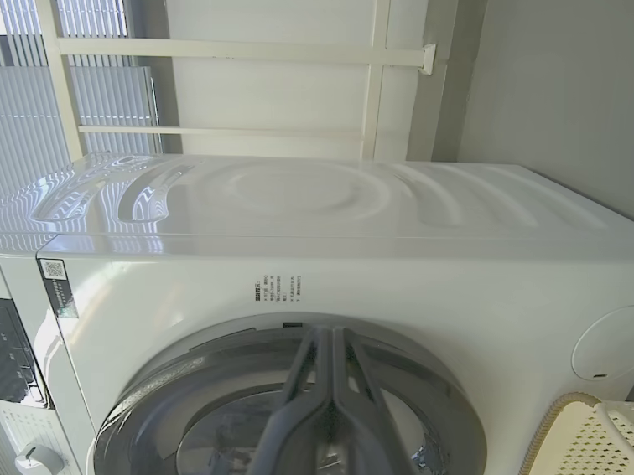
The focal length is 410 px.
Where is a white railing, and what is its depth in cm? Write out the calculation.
Position in the image: (373, 55)
Endpoints: (49, 65), (432, 65)
Span in pixels = 432 − 49 = 383 px
Real span ≈ 94.2 cm
Depth = focal length × real span ÷ span in pixels = 410 × 94.2 ÷ 383 = 100.8 cm
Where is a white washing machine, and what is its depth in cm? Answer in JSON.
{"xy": [142, 279], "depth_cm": 39.0}
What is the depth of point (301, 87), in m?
1.110
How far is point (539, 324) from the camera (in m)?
0.445
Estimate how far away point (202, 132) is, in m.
1.146
